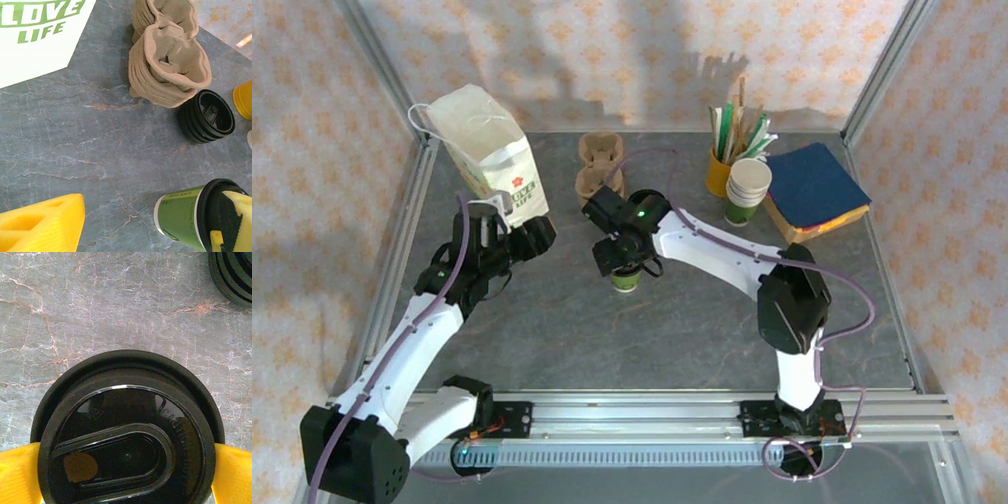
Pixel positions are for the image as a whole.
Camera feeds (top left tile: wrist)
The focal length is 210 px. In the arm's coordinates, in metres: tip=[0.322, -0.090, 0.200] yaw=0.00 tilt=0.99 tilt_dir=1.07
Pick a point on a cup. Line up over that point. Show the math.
Cup: pixel (184, 215)
Spot straight below the gripper: (56, 205)
Offset right in the image ≈ 0.128 m
Offset up in the image ≈ -0.012 m
Image right, in the arm's axes = (cos(yaw), sin(yaw)) = (cos(0.00), sin(0.00)) = (1.000, 0.000)
Image up, in the arm's axes = (-sin(yaw), cos(yaw)) = (0.000, 1.000)
Move = offset right × image right + offset up × image up = 0.128 × (1.000, 0.000) + (-0.012) × (0.000, 1.000) = (0.128, -0.012) m
New position = tip + move = (0.322, -0.090) + (0.128, -0.012) = (0.450, -0.102) m
Distance to move = √(0.128² + (-0.012)²) = 0.129 m
Already lined up (within 0.02 m)? 0.129 ≥ 0.02, so no
